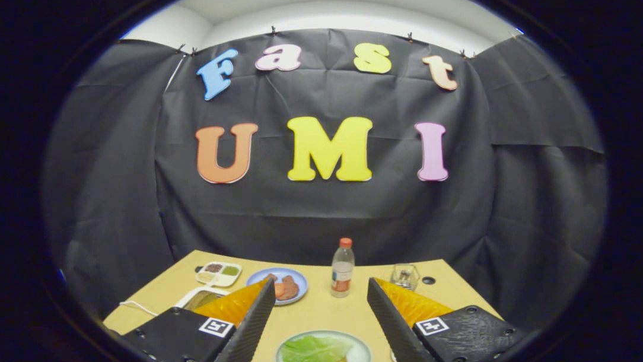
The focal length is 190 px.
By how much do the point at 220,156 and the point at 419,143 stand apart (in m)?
0.91

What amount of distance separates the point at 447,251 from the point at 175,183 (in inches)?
58.11

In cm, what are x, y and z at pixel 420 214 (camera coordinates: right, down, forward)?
(46.8, 17.2, 80.0)

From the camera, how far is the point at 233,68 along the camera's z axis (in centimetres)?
76.4

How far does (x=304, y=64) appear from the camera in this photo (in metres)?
0.77

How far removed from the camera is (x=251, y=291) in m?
0.11

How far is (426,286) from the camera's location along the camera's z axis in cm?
48.1

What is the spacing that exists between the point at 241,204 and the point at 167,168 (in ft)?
1.59

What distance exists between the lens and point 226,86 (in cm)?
77.1

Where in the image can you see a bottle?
(342,268)

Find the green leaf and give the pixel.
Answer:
(313, 353)

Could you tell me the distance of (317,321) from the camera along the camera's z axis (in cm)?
36.8

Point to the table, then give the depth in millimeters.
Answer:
(318, 314), 402 millimeters

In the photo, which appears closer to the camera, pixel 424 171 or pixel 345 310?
pixel 345 310

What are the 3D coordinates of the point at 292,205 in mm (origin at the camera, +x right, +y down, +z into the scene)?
(-124, 117, 812)

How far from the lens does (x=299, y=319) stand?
0.38 m

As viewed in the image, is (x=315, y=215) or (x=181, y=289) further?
(x=315, y=215)

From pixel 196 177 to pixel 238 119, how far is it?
14.69 inches

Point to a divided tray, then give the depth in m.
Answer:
(219, 273), 0.543 m

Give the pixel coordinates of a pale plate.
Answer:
[360, 359]

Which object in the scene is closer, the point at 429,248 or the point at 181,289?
the point at 181,289

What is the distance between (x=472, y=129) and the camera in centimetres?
71.5
